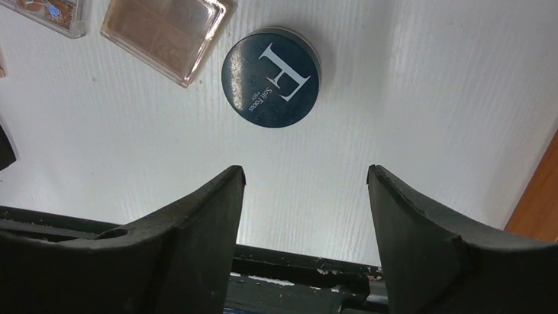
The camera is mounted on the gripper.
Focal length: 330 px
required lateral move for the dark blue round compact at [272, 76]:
Left
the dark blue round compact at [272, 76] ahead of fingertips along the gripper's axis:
7.8 centimetres
